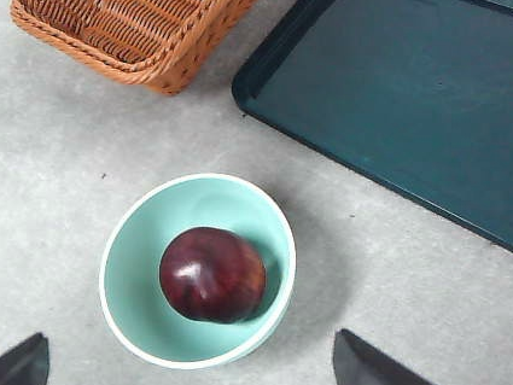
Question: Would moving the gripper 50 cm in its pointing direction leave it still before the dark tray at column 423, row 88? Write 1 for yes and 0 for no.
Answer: 0

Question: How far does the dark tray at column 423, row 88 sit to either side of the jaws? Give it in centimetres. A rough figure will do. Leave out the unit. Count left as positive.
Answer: -16

